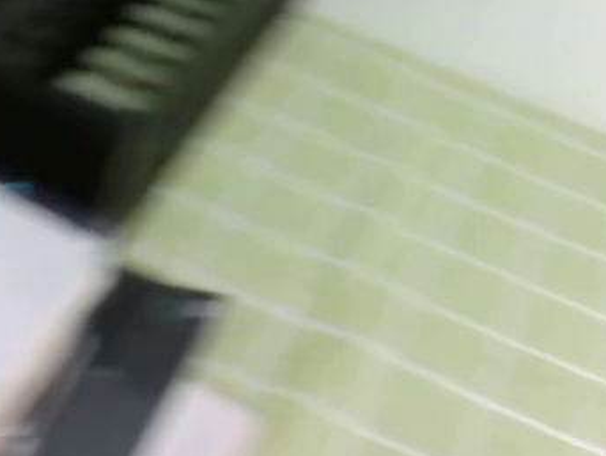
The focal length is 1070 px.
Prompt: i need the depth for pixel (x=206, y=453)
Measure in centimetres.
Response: 36.6 cm

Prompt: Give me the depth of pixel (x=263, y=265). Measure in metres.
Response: 0.470 m

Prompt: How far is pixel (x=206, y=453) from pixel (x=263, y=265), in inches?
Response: 4.8 in

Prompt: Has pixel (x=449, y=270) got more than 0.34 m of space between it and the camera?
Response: Yes

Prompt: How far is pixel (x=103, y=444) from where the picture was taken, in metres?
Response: 0.356 m

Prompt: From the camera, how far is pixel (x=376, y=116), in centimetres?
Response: 56.0 cm

